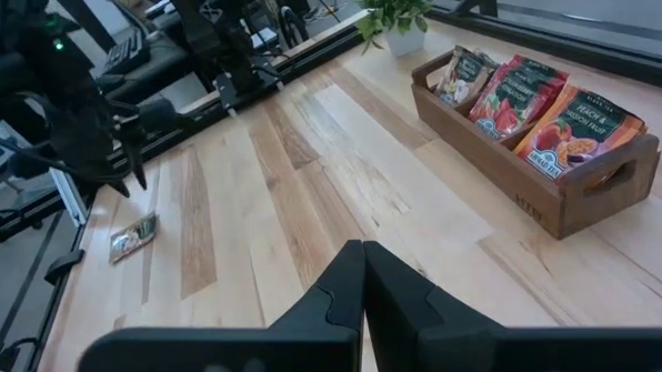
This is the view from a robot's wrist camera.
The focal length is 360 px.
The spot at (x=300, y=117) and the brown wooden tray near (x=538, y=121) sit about 14.6 inches from each other.
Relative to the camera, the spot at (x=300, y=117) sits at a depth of 23.5 inches.
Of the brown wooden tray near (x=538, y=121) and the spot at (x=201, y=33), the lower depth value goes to the brown wooden tray near (x=538, y=121).
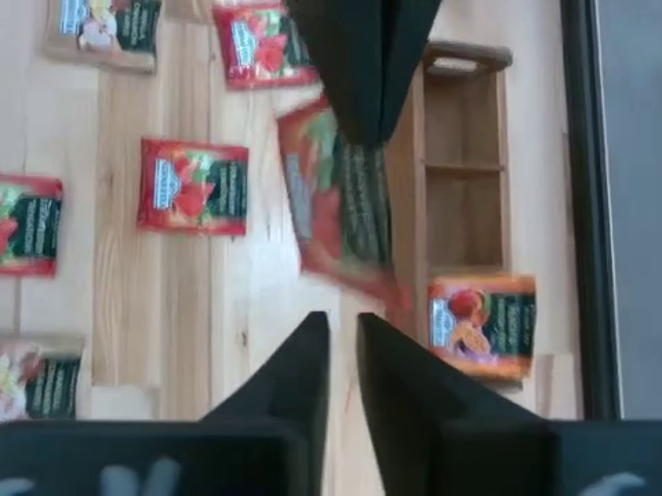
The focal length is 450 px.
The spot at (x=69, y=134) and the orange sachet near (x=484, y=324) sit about 12.2 inches from each other.
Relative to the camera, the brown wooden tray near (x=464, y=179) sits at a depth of 14.7 inches.
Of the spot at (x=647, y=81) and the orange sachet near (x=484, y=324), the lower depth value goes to the orange sachet near (x=484, y=324).
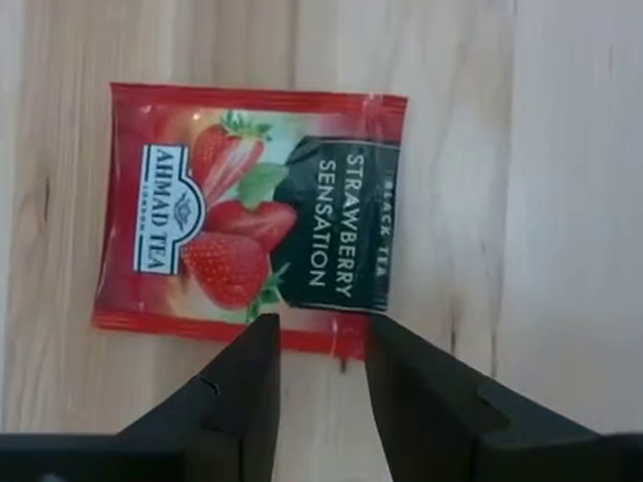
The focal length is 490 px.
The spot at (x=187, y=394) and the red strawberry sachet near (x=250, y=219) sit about 2.5 inches from each other.
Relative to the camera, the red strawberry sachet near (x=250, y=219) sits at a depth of 4.9 inches.
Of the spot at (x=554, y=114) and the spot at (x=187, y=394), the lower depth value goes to the spot at (x=187, y=394).
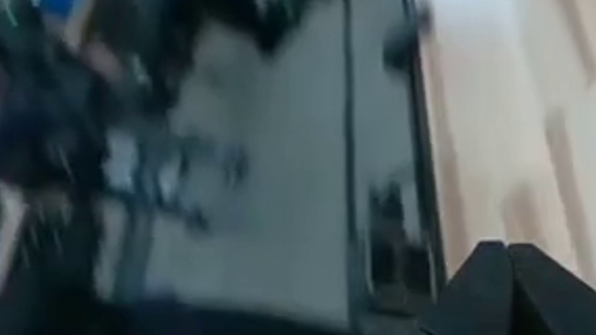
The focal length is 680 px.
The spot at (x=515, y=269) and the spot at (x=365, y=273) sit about 11.5 inches from each other.
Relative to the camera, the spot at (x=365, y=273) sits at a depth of 14.9 inches.
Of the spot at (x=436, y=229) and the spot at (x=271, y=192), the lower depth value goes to the spot at (x=436, y=229).
